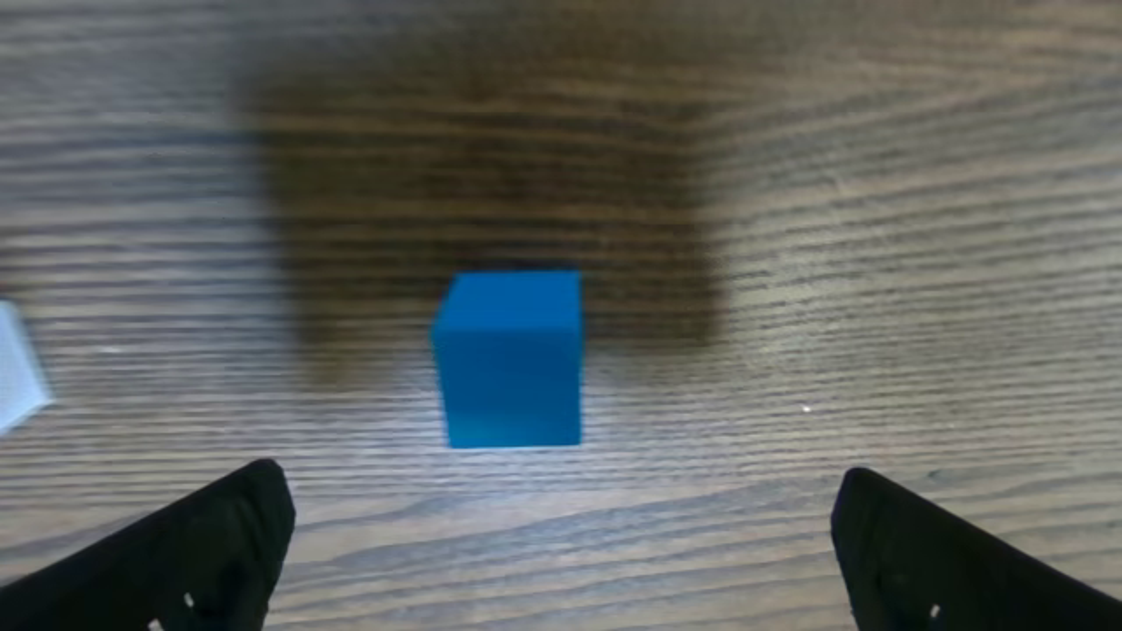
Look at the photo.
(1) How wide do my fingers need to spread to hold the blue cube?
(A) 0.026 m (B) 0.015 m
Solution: A
